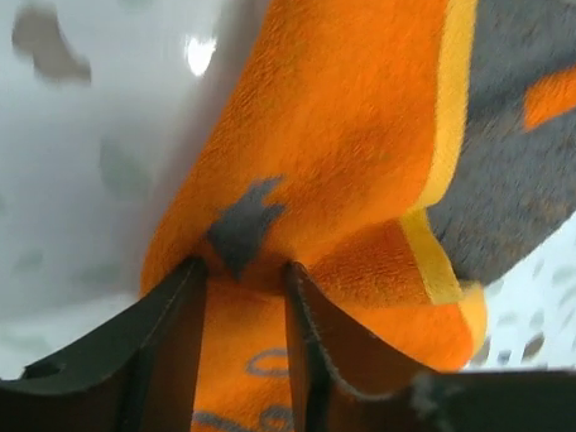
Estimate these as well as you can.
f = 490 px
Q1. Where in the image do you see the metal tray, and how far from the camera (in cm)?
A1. no metal tray in view

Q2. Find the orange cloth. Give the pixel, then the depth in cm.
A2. 363,108, 13.4 cm

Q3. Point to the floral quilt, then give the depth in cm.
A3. not visible

